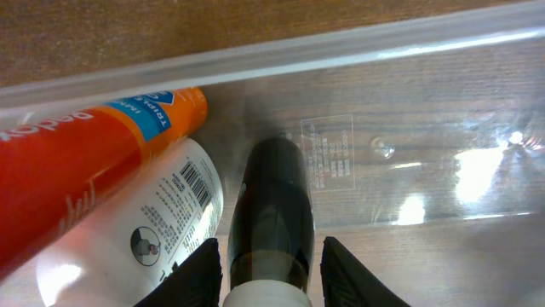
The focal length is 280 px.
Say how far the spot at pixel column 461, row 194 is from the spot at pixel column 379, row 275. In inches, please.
3.2 in.
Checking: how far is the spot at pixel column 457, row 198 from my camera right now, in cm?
17.6 cm.
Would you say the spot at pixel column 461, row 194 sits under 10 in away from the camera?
Yes.
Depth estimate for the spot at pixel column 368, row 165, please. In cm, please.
17.0 cm.
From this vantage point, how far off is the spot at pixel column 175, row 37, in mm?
148 mm.
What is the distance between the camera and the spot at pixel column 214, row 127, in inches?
6.5 in.
